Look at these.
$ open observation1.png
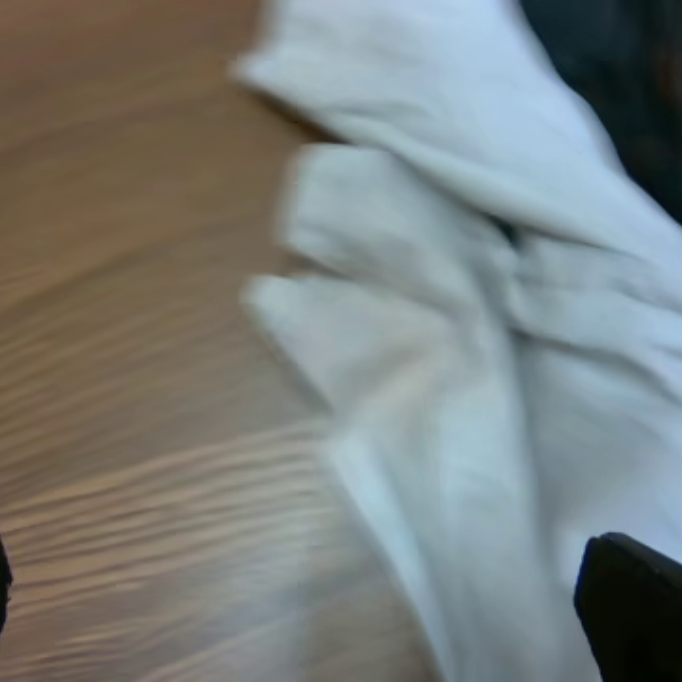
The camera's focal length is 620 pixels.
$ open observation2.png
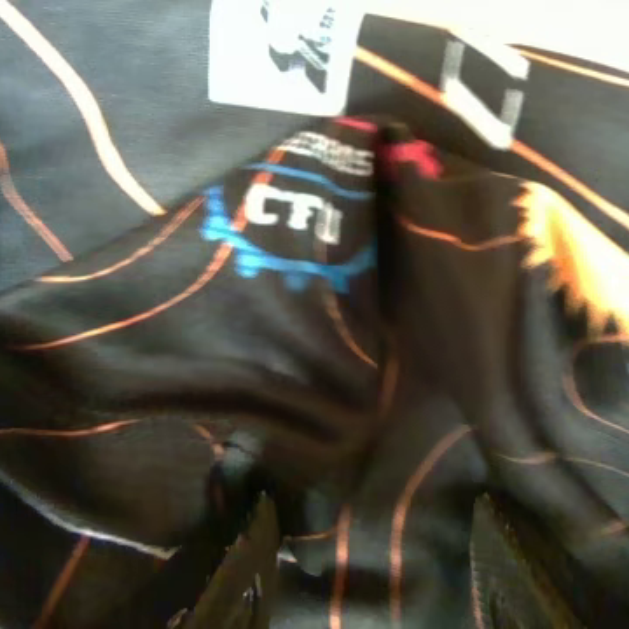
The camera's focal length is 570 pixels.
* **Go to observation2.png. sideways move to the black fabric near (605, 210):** 4 centimetres right
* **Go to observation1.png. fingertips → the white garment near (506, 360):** 19 centimetres
